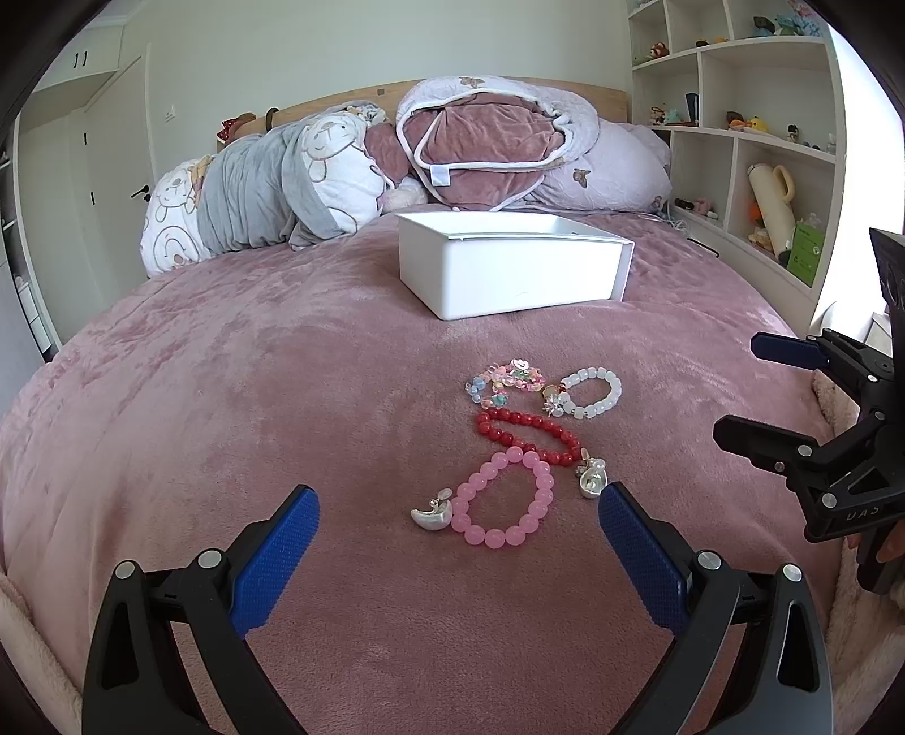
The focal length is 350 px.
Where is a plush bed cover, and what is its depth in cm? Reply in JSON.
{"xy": [249, 374], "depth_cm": 26.4}
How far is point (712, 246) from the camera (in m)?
0.71
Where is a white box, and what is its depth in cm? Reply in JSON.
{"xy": [466, 264], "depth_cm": 34.3}
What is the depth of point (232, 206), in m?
0.77
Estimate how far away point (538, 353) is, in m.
0.35
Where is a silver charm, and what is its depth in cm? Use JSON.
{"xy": [435, 519], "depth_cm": 19.4}
